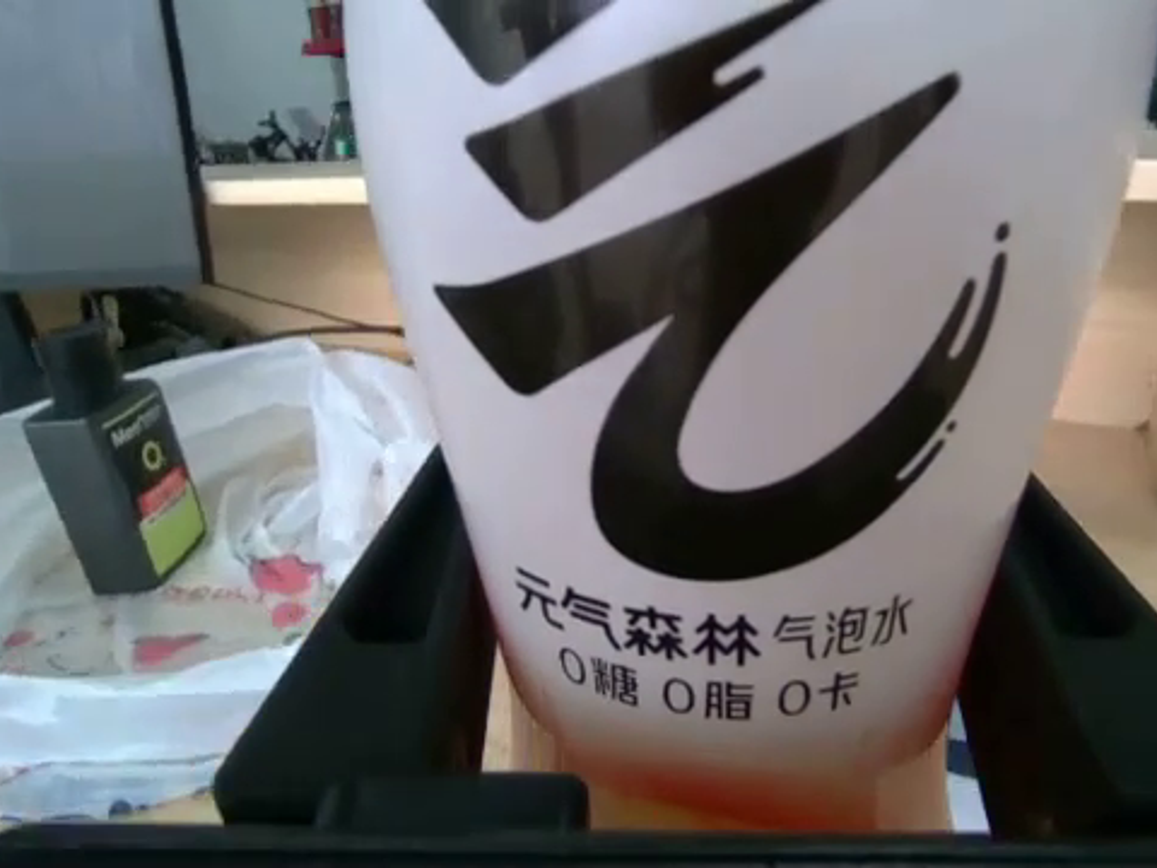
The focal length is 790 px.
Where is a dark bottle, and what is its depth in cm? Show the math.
Pixel: (97, 435)
Edge pixels: (60, 331), (160, 582)
Span in the image = sqrt((160 - 60)^2 + (582 - 331)^2) = 270 px
Physical span: about 13.4 cm
Depth = focal length * physical span / span in the image = 790 * 13.4 / 270 = 39.2 cm
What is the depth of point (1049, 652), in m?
0.079
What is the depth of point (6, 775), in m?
0.278
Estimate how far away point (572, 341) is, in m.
0.064
